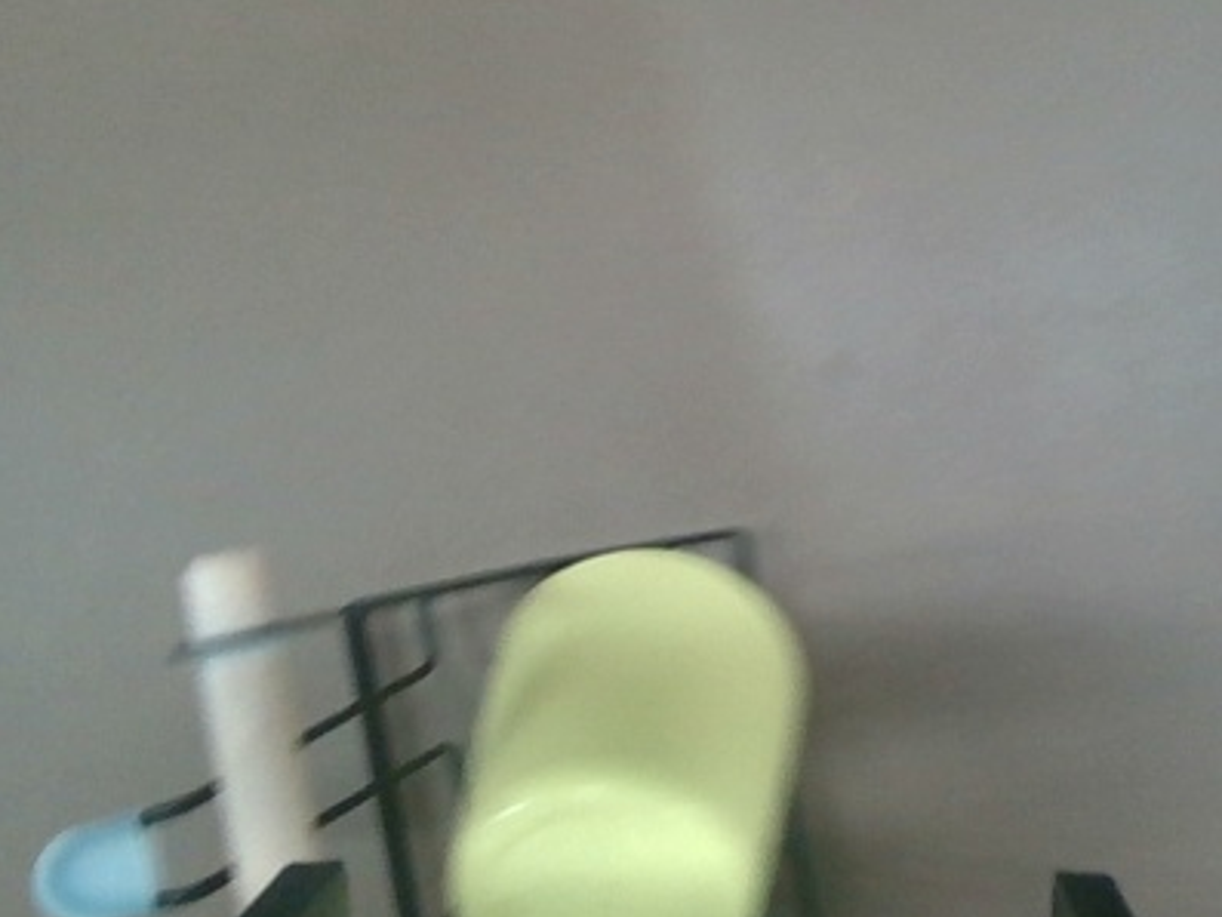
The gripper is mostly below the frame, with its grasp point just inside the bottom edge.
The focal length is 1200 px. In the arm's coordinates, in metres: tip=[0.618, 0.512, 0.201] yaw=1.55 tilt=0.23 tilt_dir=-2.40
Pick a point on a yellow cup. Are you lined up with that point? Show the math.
Yellow cup: at (626, 780)
Where the gripper would land: (745, 846)
Offset right in the image ≈ -0.019 m
Offset up in the image ≈ 0.011 m
Image right, in the arm's axes = (cos(yaw), sin(yaw)) = (cos(1.55), sin(1.55)) = (0.021, 1.000)
Image up, in the arm's axes = (-sin(yaw), cos(yaw)) = (-1.000, 0.021)
Move = offset right × image right + offset up × image up = -0.019 × (0.021, 1.000) + 0.011 × (-1.000, 0.021) = (-0.011, -0.019) m
Goal = tip + move = (0.618, 0.512) + (-0.011, -0.019) = (0.607, 0.493) m
Length of the move = √((-0.011)² + (-0.019)²) = 0.022 m
Lined up (within 0.02 m)? 0.022 ≥ 0.02, so no
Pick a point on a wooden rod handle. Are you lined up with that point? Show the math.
Wooden rod handle: at (263, 767)
Where the gripper would land: (745, 846)
Offset right in the image ≈ -0.085 m
Offset up in the image ≈ 0.010 m
Image right, in the arm's axes = (cos(yaw), sin(yaw)) = (cos(1.55), sin(1.55)) = (0.021, 1.000)
Image up, in the arm's axes = (-sin(yaw), cos(yaw)) = (-1.000, 0.021)
Move = offset right × image right + offset up × image up = -0.085 × (0.021, 1.000) + 0.010 × (-1.000, 0.021) = (-0.012, -0.085) m
Goal = tip + move = (0.618, 0.512) + (-0.012, -0.085) = (0.606, 0.427) m
Length of the move = √((-0.012)² + (-0.085)²) = 0.086 m
Lined up (within 0.02 m)? 0.086 ≥ 0.02, so no
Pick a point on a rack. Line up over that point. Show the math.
Rack: at (364, 696)
Where the gripper would land: (745, 846)
Offset right in the image ≈ -0.154 m
Offset up in the image ≈ -0.002 m
Image right, in the arm's axes = (cos(yaw), sin(yaw)) = (cos(1.55), sin(1.55)) = (0.021, 1.000)
Image up, in the arm's axes = (-sin(yaw), cos(yaw)) = (-1.000, 0.021)
Move = offset right × image right + offset up × image up = -0.154 × (0.021, 1.000) + (-0.002) × (-1.000, 0.021) = (-0.001, -0.154) m
Goal = tip + move = (0.618, 0.512) + (-0.001, -0.154) = (0.617, 0.358) m
Length of the move = √((-0.001)² + (-0.154)²) = 0.154 m
Lined up to begin with (within 0.02 m)? 0.154 ≥ 0.02, so no
